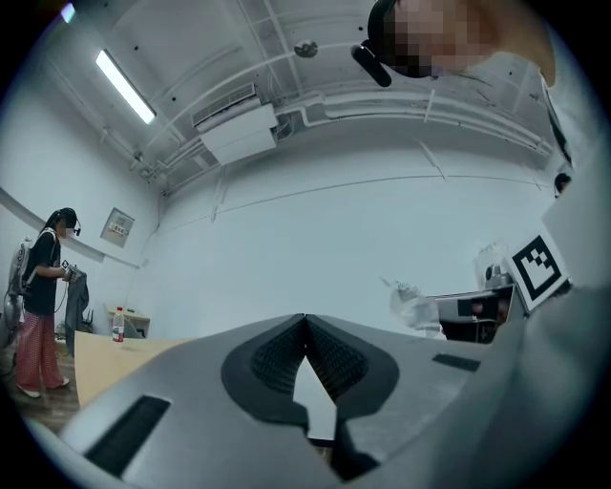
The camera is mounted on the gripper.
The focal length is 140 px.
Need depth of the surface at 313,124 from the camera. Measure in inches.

I'd say 51.5 inches.

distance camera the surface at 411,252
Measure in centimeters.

It's roughly 93.0 centimeters from the lens.

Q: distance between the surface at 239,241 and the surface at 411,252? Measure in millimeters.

It's about 1523 millimeters.

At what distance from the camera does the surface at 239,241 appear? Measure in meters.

Roughly 1.375 meters from the viewpoint.

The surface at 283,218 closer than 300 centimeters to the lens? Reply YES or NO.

YES

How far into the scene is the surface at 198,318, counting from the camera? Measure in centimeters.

Looks like 115.6 centimeters.

